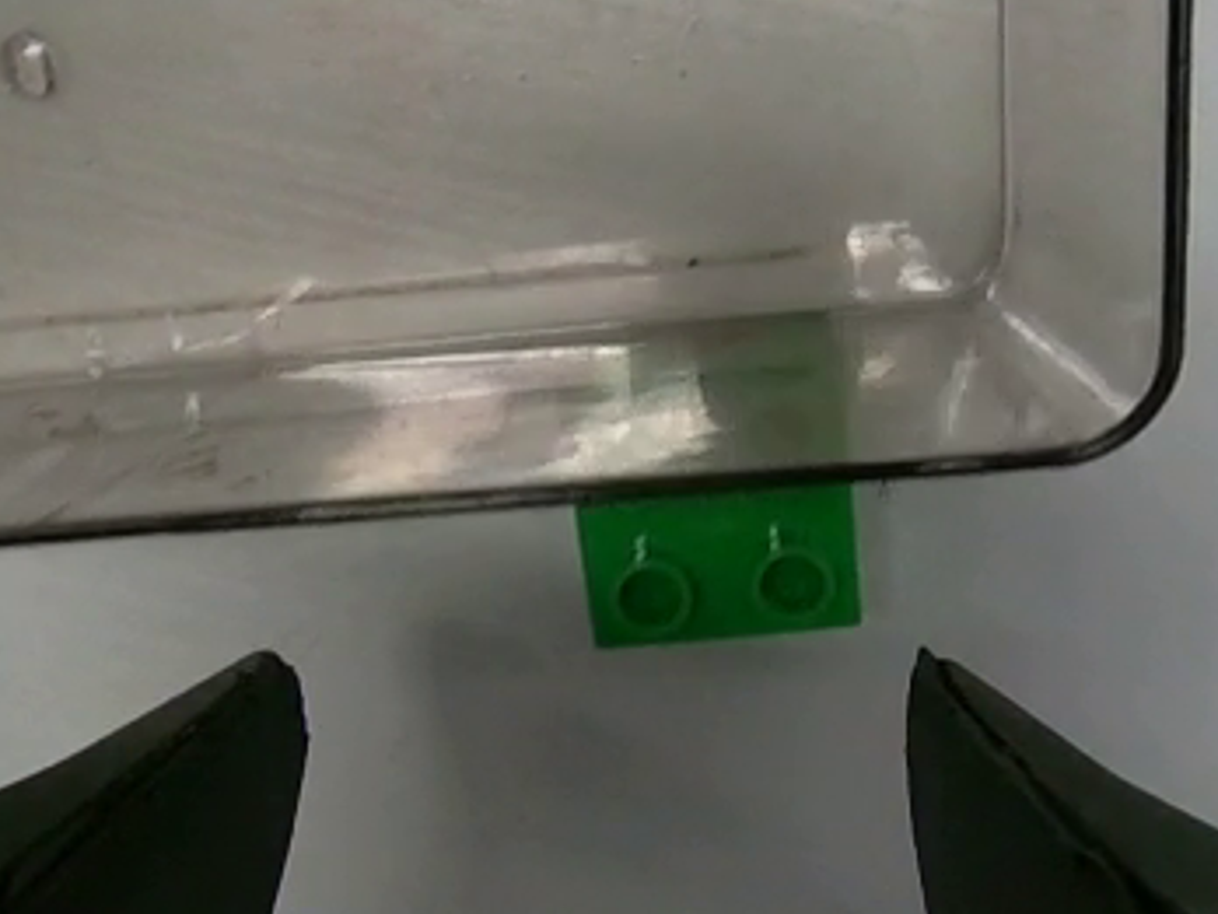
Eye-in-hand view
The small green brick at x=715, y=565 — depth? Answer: Approx. 15.5 centimetres.
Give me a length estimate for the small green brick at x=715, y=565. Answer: Approx. 3.1 centimetres.
